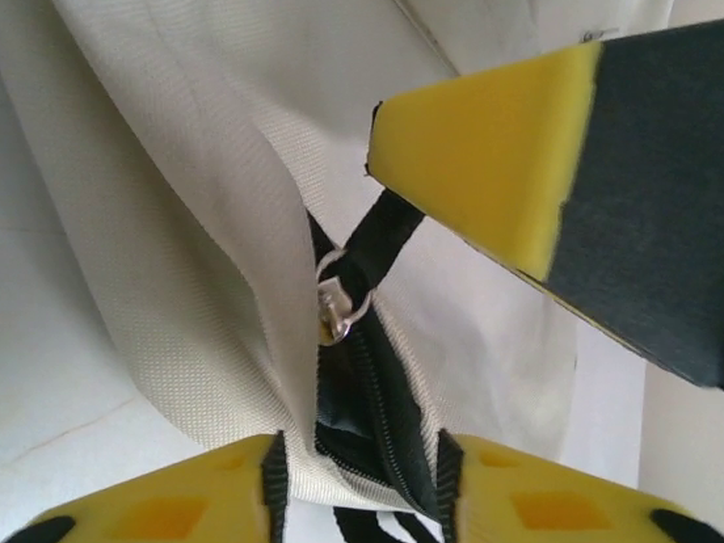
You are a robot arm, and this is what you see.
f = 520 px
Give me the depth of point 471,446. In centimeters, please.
8.3
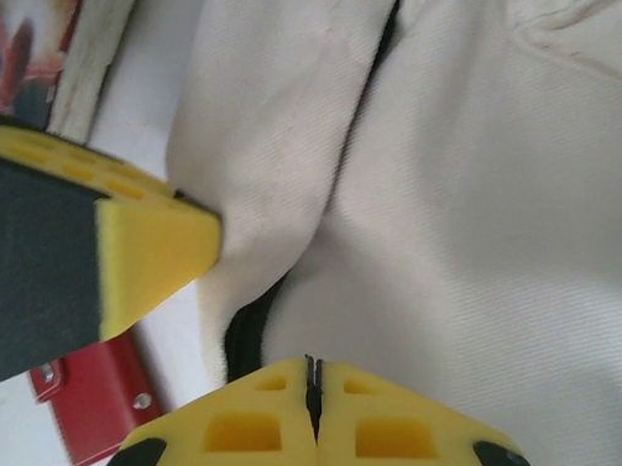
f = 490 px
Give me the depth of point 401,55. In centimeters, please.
14.2
